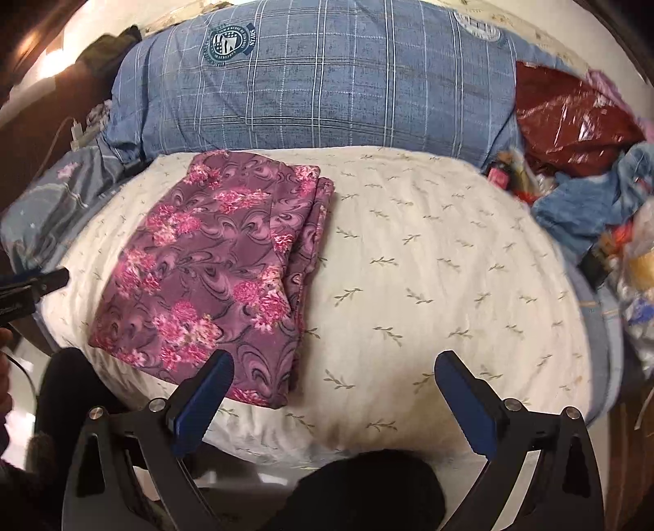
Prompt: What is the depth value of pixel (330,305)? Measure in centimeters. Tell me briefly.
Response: Estimated at 21.5cm.

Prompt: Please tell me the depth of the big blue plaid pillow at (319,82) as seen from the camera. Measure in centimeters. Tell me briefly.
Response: Roughly 41.1cm.

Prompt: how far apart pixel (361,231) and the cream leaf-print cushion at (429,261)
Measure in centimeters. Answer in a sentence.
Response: My estimate is 8.1cm.

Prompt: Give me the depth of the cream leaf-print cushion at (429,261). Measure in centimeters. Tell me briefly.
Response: Depth: 24.5cm.

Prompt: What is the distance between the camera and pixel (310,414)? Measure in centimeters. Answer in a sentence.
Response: I'd estimate 17.0cm.

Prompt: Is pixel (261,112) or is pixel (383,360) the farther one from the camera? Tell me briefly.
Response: Pixel (261,112), I'd say.

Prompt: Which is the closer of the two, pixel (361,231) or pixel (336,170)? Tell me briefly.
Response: Should be pixel (361,231).

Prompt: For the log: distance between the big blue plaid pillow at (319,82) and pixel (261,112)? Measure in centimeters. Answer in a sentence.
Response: I'd say 14.4cm.

